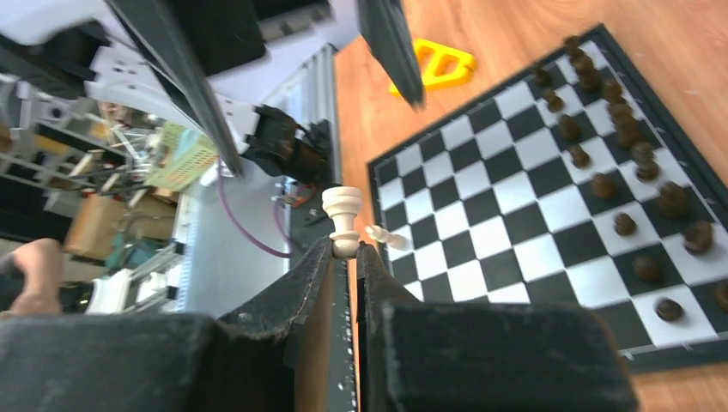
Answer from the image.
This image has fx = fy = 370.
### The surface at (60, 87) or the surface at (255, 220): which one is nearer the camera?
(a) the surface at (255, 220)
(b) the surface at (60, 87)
b

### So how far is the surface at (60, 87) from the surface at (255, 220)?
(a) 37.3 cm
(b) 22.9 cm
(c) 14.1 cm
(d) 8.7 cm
a

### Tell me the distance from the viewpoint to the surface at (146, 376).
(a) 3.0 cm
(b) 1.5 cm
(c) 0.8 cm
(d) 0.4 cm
a

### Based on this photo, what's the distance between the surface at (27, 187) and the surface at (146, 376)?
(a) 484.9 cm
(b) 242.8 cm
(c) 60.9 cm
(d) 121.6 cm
a

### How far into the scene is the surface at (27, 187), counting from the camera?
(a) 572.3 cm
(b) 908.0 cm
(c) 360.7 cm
c

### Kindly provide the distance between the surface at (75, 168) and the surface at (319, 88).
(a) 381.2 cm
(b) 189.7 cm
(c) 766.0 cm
a

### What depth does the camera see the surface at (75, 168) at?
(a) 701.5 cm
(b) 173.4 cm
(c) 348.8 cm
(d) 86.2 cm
c

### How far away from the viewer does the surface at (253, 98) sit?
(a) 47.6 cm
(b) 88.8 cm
b

